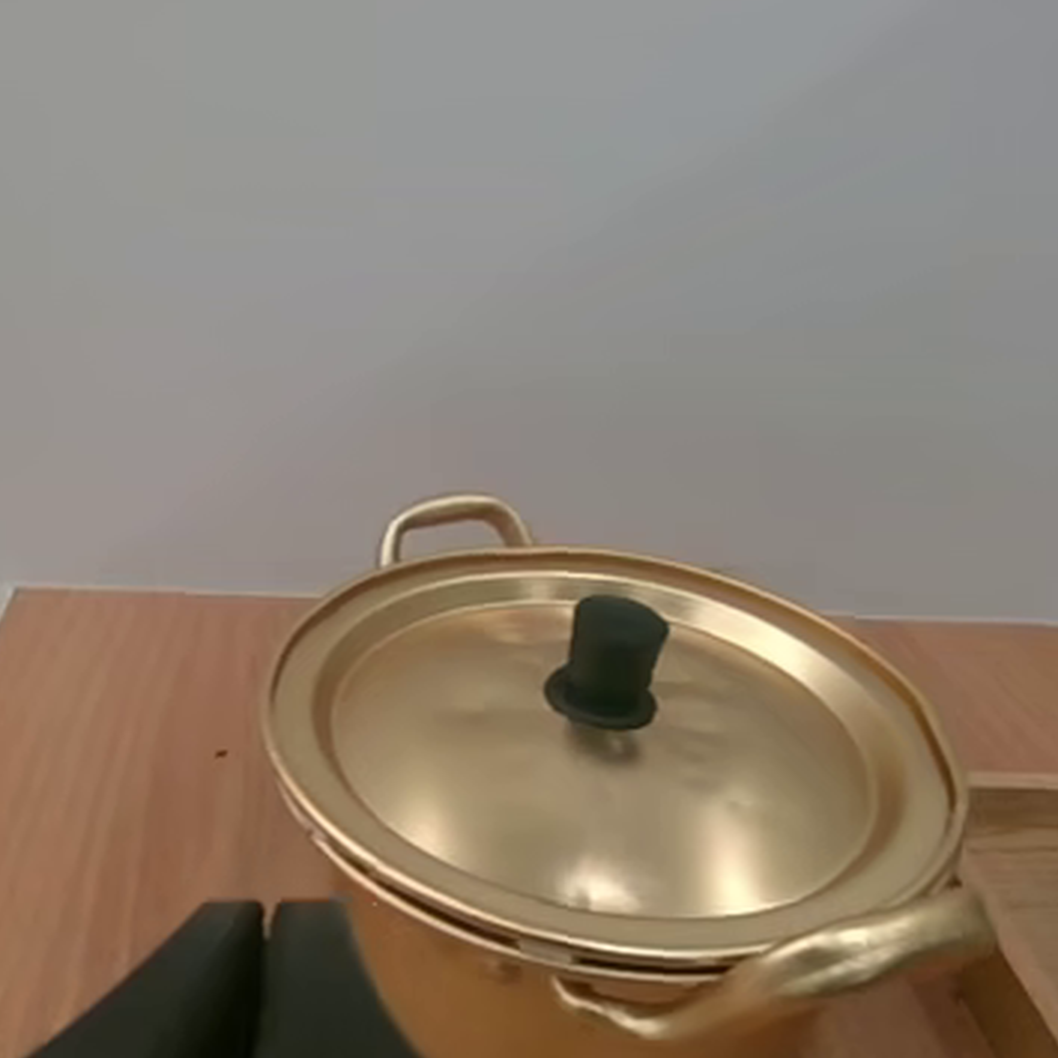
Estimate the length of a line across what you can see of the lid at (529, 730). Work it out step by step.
Actual span ≈ 16.5 cm
Edge pixels: (284, 648), (946, 871)
Span in the image = sqrt((946 - 284)^2 + (871 - 648)^2) = 699 px
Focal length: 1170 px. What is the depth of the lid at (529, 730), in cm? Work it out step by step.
Depth = focal length * actual span / span in the image = 1170 * 16.5 / 699 = 27.6 cm
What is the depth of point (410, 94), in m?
0.40
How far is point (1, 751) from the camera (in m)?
0.39
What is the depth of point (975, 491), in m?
0.47
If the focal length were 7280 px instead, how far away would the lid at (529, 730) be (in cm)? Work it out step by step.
Depth = focal length * actual span / span in the image = 7280 * 16.5 / 699 = 171.8 cm
